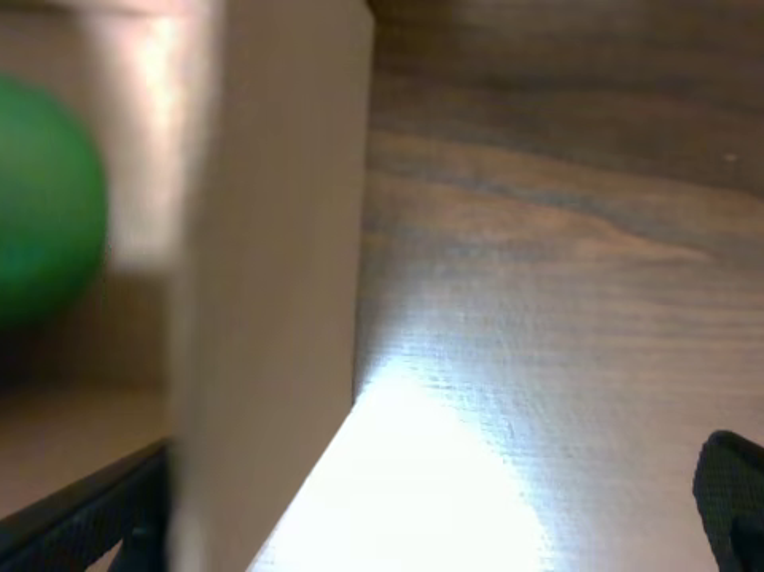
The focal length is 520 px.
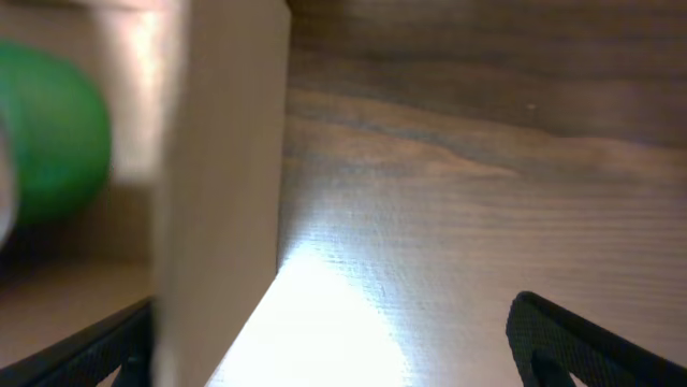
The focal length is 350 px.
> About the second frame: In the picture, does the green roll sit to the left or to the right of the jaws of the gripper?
Left
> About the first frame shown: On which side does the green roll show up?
Left
